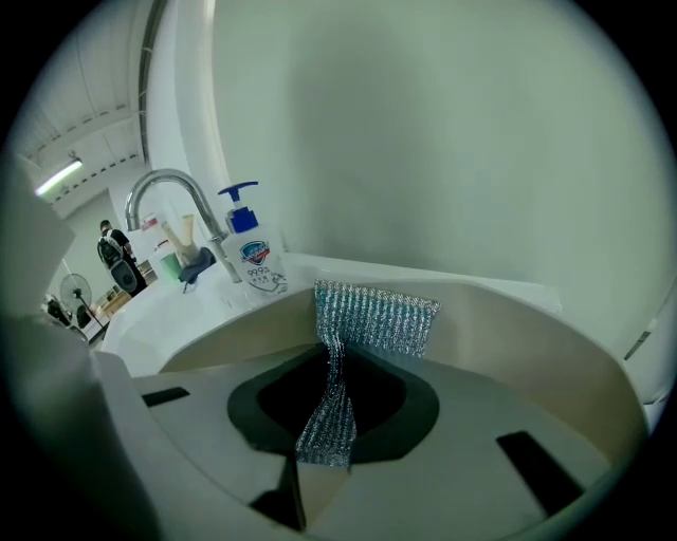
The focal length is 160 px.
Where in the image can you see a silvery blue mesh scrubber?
(376, 318)

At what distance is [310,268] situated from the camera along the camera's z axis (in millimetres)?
237

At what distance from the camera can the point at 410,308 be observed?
11.7 cm

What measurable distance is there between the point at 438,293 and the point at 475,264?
204mm

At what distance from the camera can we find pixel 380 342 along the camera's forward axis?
0.115 metres

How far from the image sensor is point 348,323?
11.8 cm

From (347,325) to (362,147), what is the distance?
0.922 ft

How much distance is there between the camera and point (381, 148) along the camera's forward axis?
0.733 ft

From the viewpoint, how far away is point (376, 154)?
0.233 meters

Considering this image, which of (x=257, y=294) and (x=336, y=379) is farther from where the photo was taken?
(x=257, y=294)

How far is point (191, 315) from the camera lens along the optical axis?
35.5 cm

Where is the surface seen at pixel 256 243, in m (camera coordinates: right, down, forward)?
(-0.097, -0.029, 0.179)

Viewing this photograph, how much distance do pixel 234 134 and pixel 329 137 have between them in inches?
14.57

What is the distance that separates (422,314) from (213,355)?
0.180 meters

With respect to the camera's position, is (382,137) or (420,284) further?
(382,137)

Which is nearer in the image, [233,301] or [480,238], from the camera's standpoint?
[480,238]

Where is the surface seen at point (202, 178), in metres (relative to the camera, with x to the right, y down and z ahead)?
(-0.422, -0.281, 0.373)

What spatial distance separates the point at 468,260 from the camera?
23.6 cm
